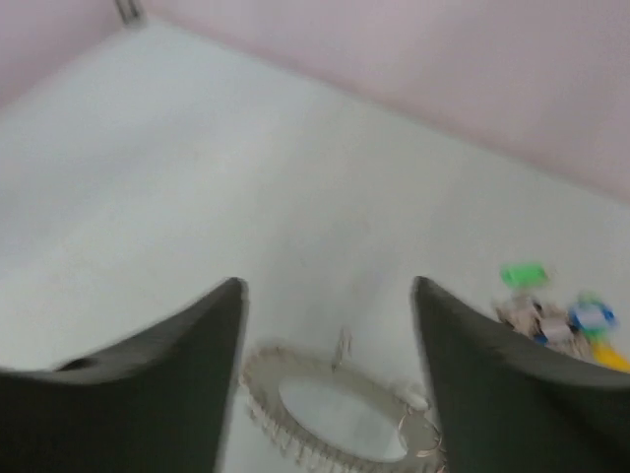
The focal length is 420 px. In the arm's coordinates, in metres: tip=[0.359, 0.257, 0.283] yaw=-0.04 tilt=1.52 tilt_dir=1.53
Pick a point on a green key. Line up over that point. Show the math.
Green key: pixel (526, 275)
Going straight down, the gripper lands at: (332, 441)
Error right in the picture ≈ 0.213 m
Error up in the picture ≈ 0.166 m
Picture right, in the arm's axes = (cos(yaw), sin(yaw)) = (cos(-0.04), sin(-0.04)) = (0.999, -0.040)
Picture up, in the arm's axes = (-sin(yaw), cos(yaw)) = (0.040, 0.999)
Move = error right × picture right + error up × picture up = 0.213 × (0.999, -0.040) + 0.166 × (0.040, 0.999) = (0.219, 0.157) m
Goal = tip + move = (0.359, 0.257) + (0.219, 0.157) = (0.578, 0.414) m
Length of the move = √(0.219² + 0.157²) = 0.269 m
Lined up to begin with (within 0.02 m)? 0.269 ≥ 0.02, so no
